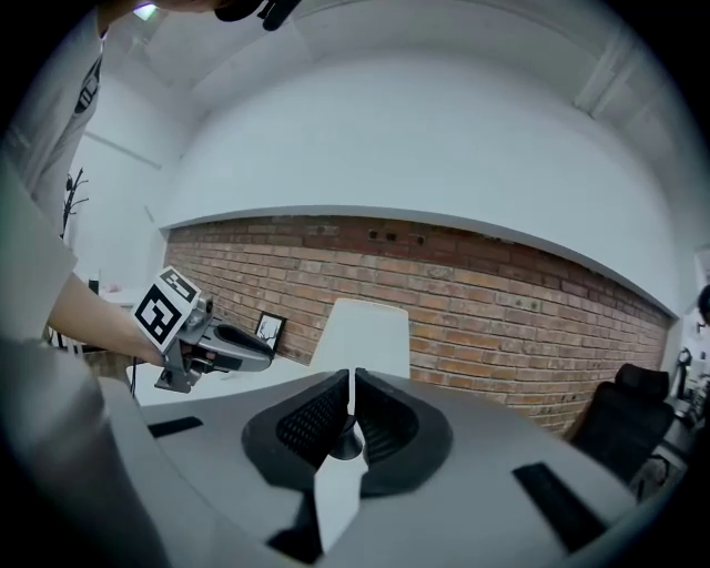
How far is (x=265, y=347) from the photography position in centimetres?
22.9

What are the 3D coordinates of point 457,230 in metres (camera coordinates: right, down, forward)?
(0.409, -0.218, 0.575)

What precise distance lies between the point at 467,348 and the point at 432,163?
68.6cm

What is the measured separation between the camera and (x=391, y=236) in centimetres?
64.6

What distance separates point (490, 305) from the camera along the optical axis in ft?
1.73

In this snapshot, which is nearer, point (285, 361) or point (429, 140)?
point (429, 140)

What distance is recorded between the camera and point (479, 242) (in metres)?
0.55

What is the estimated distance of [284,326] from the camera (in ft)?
2.45

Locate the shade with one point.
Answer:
[361,334]

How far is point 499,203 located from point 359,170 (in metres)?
0.50

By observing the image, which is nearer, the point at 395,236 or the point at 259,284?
the point at 395,236

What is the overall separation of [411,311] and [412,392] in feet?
1.86

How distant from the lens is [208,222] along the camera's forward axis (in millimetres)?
1014

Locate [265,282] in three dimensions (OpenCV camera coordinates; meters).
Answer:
(-0.447, -0.018, 0.799)

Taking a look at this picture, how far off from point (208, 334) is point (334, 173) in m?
0.64

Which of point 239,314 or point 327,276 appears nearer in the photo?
point 327,276

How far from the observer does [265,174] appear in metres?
0.66

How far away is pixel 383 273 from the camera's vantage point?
0.65 metres
